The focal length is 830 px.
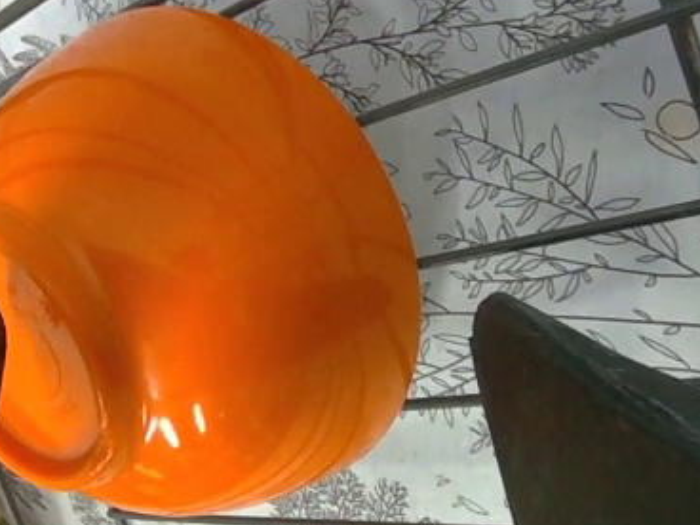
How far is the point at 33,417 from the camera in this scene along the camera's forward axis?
0.504 feet

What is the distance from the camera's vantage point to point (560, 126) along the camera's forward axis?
166 millimetres

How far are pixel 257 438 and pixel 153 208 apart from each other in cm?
4.5

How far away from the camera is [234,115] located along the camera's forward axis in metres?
0.139

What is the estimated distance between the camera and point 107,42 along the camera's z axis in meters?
0.147

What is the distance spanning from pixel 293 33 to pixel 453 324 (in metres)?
0.076

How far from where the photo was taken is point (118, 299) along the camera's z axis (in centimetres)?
13.5

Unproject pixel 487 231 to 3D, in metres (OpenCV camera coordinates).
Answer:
(0.029, -0.007, 0.182)

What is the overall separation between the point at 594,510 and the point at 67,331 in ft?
0.279

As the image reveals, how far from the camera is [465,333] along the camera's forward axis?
19.3cm

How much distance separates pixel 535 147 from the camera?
170 millimetres

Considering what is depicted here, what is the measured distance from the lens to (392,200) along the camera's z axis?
0.153 metres

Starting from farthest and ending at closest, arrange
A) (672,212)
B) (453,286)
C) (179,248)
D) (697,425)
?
(453,286), (672,212), (179,248), (697,425)

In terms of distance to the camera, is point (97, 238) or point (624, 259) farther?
point (624, 259)

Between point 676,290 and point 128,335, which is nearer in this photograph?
point 128,335

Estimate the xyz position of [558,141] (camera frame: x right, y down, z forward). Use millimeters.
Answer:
(40, -24, 167)

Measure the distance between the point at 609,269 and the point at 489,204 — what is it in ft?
0.088

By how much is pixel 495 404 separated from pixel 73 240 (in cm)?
7.6

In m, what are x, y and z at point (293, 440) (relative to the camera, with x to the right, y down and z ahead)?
(-0.011, 0.032, 0.151)

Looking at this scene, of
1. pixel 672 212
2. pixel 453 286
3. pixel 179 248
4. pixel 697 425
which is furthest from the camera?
pixel 453 286

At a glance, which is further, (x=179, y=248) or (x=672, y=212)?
(x=672, y=212)

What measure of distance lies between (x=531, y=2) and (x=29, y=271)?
0.106m

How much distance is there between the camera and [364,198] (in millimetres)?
148
